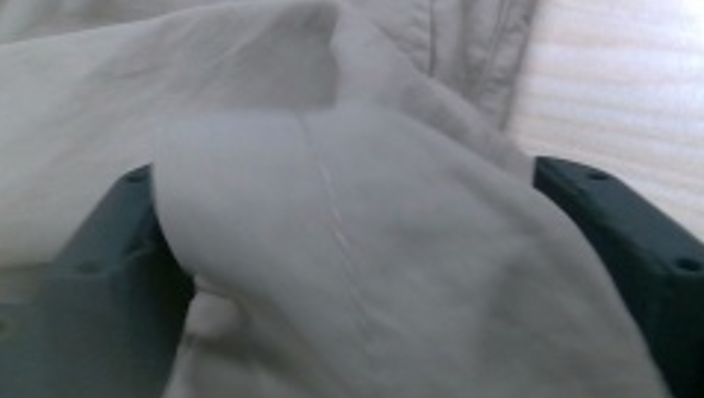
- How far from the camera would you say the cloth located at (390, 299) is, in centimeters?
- 7.6 cm.
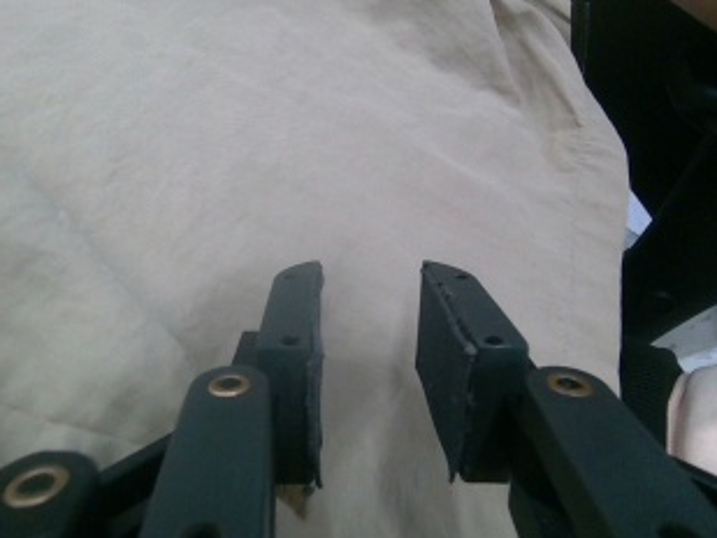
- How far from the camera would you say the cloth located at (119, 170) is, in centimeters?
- 13.5 cm.
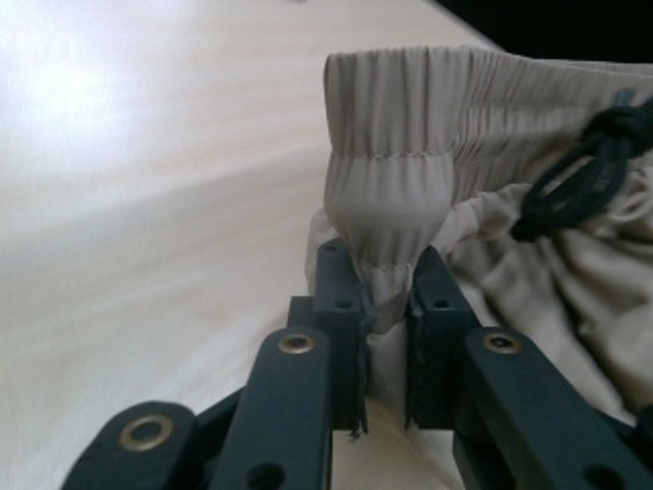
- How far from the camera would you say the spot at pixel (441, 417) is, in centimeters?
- 8.3 cm.
